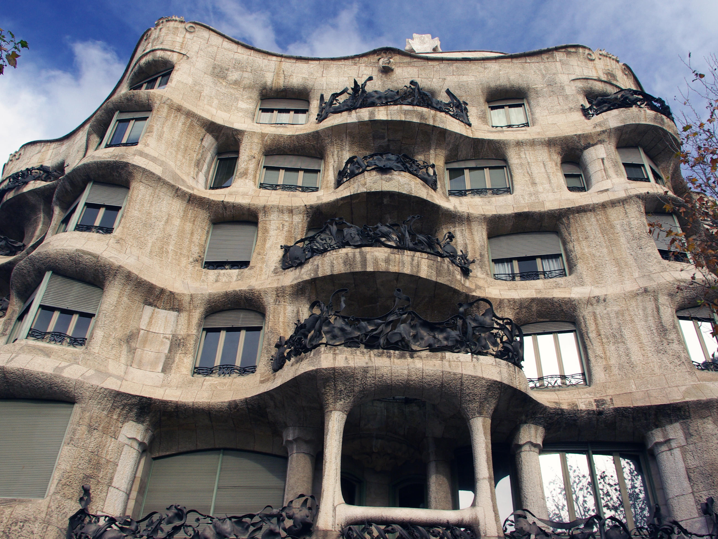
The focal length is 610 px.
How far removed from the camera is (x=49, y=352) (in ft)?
42.5

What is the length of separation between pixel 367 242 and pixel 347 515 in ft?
21.4

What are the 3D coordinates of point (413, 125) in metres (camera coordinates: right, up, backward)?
(1.68, 4.45, -18.96)

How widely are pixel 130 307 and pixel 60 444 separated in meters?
3.48

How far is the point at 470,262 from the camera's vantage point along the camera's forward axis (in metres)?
15.6

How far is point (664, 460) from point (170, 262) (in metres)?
12.3

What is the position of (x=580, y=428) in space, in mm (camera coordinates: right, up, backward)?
(4827, -3463, -13273)

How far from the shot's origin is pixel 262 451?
44.8 feet

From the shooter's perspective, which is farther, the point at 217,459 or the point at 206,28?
the point at 206,28

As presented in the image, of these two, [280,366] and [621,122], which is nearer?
[280,366]

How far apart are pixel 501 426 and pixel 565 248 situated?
5.65 metres

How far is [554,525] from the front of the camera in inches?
424

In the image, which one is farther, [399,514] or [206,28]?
[206,28]

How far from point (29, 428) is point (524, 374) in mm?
10033

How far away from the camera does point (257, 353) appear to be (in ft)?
48.2

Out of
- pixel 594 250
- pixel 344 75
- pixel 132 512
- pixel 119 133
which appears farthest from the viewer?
pixel 344 75

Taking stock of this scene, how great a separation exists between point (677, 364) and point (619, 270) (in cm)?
284

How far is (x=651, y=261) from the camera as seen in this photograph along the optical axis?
15.0 metres

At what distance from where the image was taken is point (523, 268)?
16.5 metres

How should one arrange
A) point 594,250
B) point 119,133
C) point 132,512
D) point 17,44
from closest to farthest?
point 17,44
point 132,512
point 594,250
point 119,133

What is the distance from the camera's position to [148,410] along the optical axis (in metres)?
13.2

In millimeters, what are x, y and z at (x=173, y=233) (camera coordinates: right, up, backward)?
(-4904, 954, -16239)

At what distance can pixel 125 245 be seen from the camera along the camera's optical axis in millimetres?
15093
